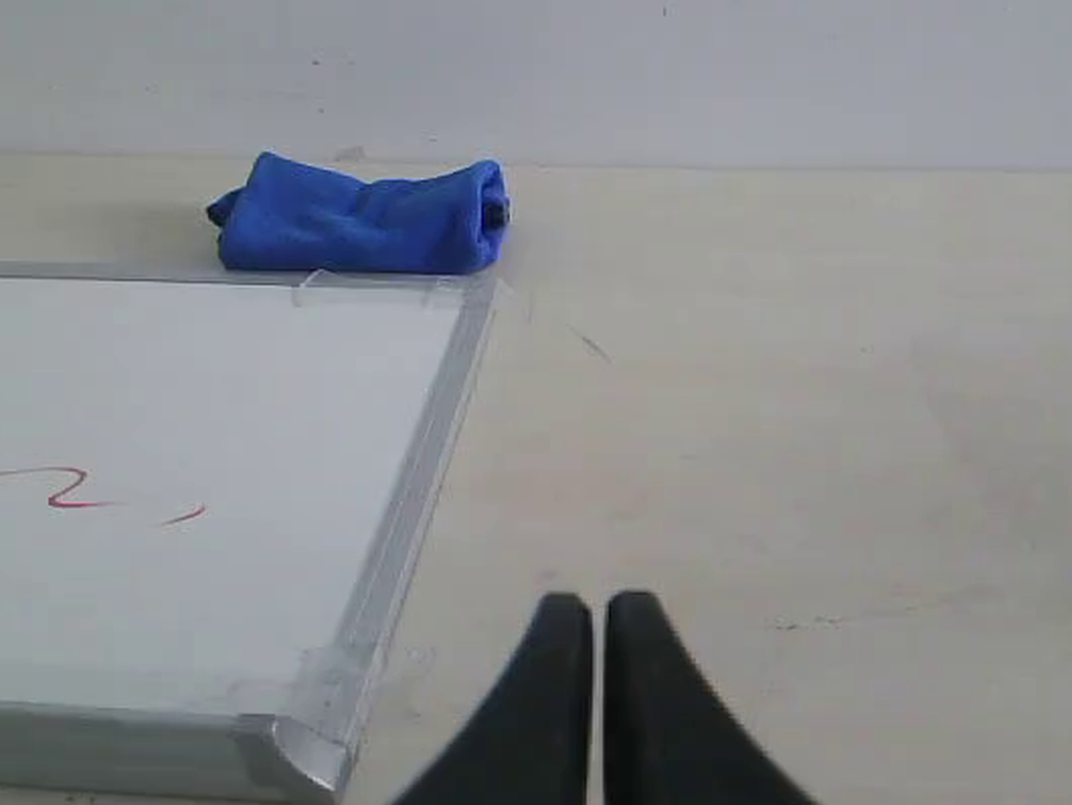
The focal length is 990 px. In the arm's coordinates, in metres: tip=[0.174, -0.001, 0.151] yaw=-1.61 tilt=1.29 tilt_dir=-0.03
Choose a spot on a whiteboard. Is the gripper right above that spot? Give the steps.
Whiteboard: at (193, 500)
Spot straight below the gripper: below the picture
Offset right in the picture ~ -0.169 m
Offset up in the picture ~ 0.218 m
Picture right, in the arm's axes = (cos(yaw), sin(yaw)) = (cos(-1.61), sin(-1.61)) = (-0.039, -0.999)
Picture up, in the arm's axes = (-sin(yaw), cos(yaw)) = (0.999, -0.039)
Move = offset right * picture right + offset up * picture up = -0.169 * (-0.039, -0.999) + 0.218 * (0.999, -0.039) = (0.224, 0.160) m
Target = tip + move = (0.174, -0.001) + (0.224, 0.160) = (0.398, 0.159) m
Length of the move = sqrt(0.224**2 + 0.160**2) = 0.275 m
Lined up (within 0.02 m)? 0.275 >= 0.02, so no
